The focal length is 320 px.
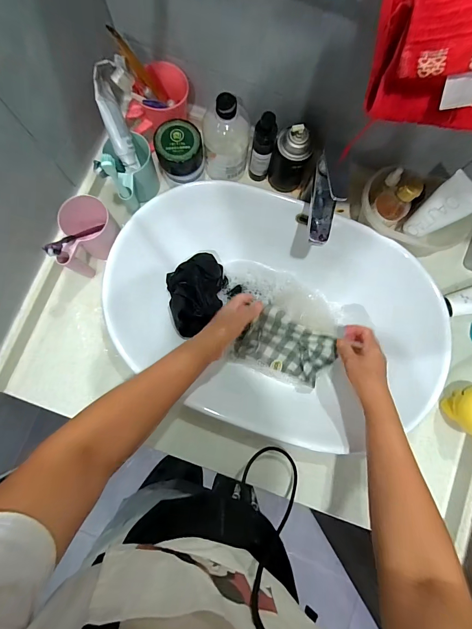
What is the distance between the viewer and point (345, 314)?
0.64 meters

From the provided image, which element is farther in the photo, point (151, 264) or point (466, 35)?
point (151, 264)

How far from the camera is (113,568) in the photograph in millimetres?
248

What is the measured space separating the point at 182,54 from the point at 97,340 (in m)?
0.48

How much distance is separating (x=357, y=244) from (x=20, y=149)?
55.1cm

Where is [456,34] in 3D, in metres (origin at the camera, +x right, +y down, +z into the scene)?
(0.166, -0.210, 0.236)

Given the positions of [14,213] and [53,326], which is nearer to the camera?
[14,213]

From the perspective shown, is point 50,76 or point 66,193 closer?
point 50,76

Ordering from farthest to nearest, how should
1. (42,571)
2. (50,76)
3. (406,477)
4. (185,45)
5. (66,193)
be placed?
(66,193)
(185,45)
(50,76)
(406,477)
(42,571)

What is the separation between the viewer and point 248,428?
52.4cm

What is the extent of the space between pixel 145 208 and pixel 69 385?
0.34 meters

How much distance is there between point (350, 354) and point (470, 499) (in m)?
0.31

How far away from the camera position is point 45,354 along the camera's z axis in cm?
55.6

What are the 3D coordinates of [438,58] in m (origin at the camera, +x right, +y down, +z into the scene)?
(0.159, -0.201, 0.248)

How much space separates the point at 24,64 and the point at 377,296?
62.5cm

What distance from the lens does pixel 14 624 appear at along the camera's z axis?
0.18 metres

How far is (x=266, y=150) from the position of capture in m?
0.52

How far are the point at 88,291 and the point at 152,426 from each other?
1.021 feet

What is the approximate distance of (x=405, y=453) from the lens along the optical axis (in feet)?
1.30

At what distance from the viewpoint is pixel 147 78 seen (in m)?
0.49

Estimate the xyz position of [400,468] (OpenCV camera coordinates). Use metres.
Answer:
(0.197, 0.184, 0.378)

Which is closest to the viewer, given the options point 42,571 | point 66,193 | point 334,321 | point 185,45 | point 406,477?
point 42,571

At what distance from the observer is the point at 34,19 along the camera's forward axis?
373 mm
